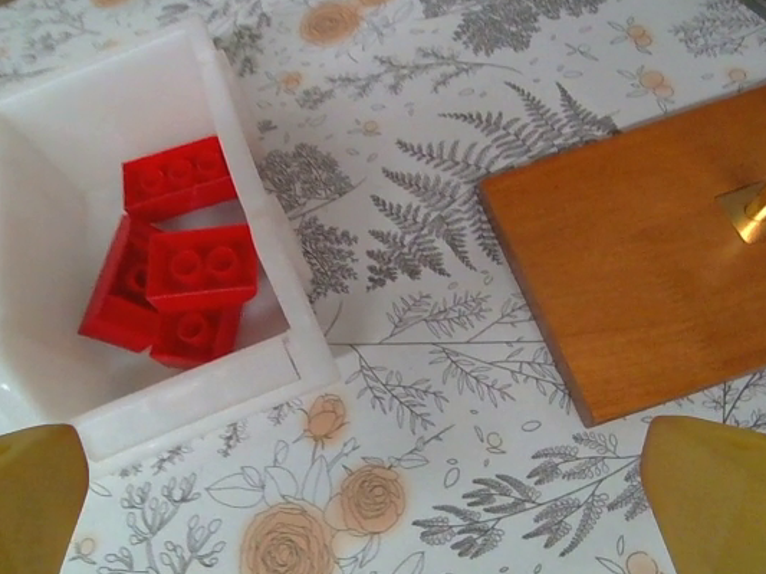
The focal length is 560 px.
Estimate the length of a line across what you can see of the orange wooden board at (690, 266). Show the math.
Physical span ~ 12.3 cm
Endpoints: (643, 125), (728, 379)
Span in pixels = sqrt((728 - 643)**2 + (379 - 125)**2) = 268 px
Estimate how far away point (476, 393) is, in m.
0.245
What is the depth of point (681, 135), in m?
0.267
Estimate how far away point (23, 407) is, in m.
0.209
